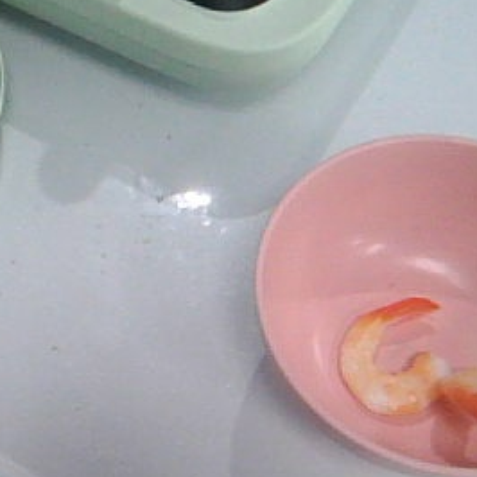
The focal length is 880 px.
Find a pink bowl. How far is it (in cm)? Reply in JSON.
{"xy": [459, 223], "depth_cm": 36.0}
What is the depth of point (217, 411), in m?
0.36
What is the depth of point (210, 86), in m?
0.40
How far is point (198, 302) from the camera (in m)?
0.38
